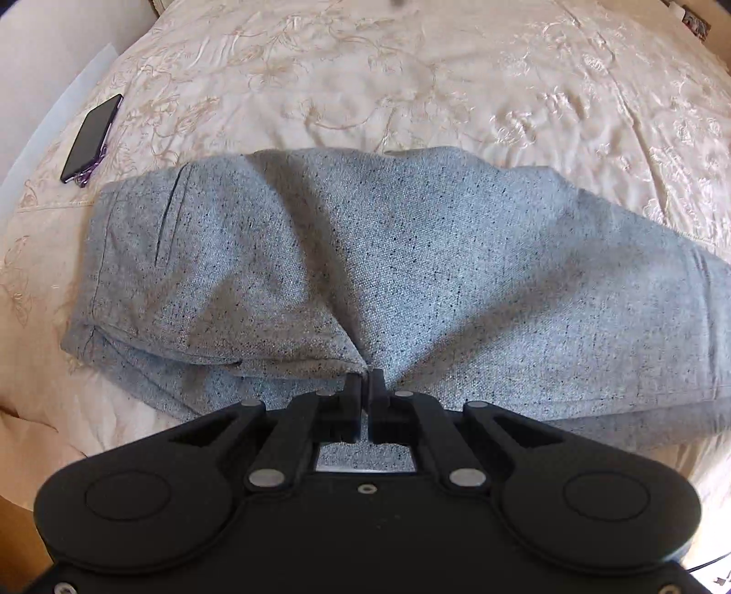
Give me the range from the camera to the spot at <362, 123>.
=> From the lens, the spot at <362, 123> is about 28.9 centimetres away.
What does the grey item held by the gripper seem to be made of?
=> Woven or knitted fabric
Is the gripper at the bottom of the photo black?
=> Yes, it is.
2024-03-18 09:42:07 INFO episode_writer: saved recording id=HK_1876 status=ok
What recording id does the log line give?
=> HK_1876
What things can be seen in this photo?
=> A grey piece of cloth or clothing, a dark phone, a cream patterned bed cover and a black gripper are in view.
